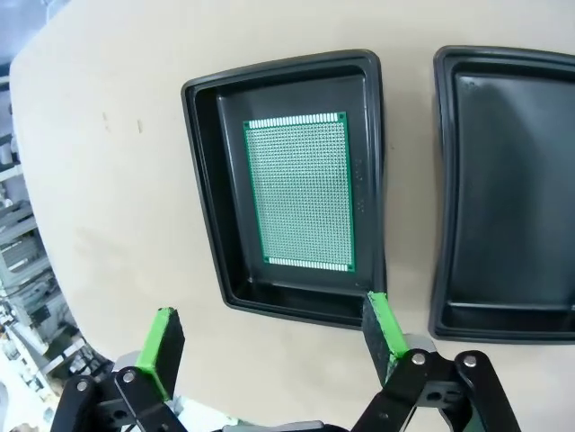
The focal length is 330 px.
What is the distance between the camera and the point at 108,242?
14.80 inches

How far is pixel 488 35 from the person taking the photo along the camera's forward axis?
0.150m

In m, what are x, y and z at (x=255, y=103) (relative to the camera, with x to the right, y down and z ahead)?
(-0.024, -0.086, 0.227)

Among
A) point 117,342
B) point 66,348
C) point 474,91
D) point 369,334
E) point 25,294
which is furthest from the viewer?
point 66,348

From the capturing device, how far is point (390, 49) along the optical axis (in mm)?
179

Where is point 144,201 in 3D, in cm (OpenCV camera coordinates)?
(-15.1, -2.2, 31.7)

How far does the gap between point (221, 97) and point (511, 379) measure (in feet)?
1.142

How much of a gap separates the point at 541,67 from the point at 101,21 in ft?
1.270

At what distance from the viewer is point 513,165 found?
0.562 feet

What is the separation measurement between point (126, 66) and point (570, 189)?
0.385m

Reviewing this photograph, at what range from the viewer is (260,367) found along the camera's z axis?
1.120 ft

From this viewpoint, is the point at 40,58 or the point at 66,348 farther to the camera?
the point at 66,348

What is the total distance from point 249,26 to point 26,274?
7.146ft

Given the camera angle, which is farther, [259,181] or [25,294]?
[25,294]

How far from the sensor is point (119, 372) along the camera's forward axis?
0.301ft

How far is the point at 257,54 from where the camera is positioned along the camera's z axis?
8.45 inches

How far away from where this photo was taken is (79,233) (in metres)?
0.405

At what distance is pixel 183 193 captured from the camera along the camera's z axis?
0.953 feet

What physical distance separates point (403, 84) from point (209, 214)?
6.58 inches

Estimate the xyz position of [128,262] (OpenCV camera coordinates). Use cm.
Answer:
(-19.9, 5.0, 37.0)

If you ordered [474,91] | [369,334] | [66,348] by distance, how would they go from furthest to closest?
[66,348], [474,91], [369,334]

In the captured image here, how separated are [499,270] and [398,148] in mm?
115

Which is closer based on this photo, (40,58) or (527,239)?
(527,239)
